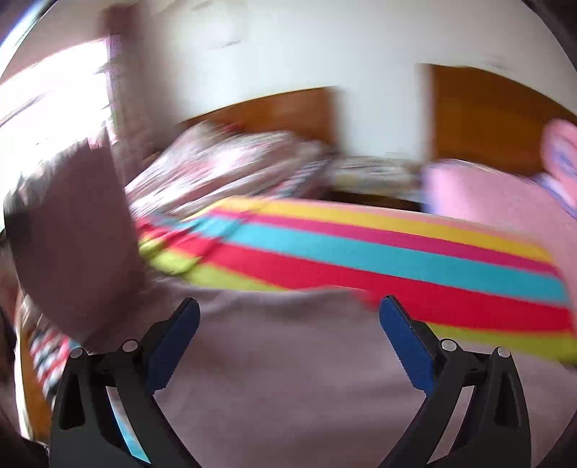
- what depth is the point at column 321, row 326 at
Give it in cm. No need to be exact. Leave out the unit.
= 23
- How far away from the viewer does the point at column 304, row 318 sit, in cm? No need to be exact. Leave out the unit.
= 24
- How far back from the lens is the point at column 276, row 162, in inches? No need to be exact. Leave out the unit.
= 50
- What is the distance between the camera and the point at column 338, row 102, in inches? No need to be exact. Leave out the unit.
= 49
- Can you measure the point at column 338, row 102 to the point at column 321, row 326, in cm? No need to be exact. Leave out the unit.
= 144
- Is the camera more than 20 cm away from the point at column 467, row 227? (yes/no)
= Yes.
